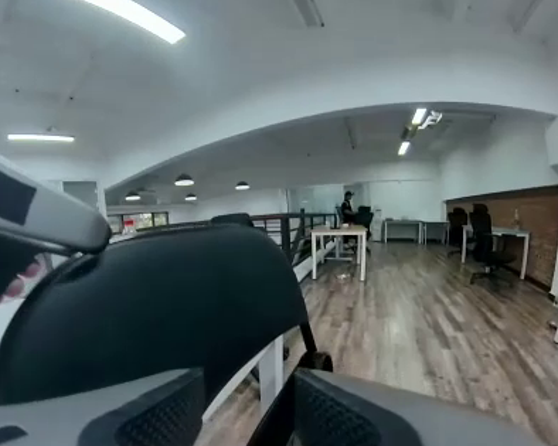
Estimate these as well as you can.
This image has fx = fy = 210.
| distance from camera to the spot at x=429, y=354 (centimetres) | 122.7 |
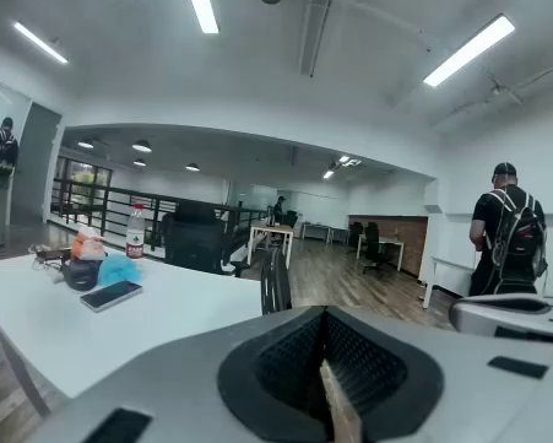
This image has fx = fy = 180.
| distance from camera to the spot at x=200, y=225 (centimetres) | 166.2 |
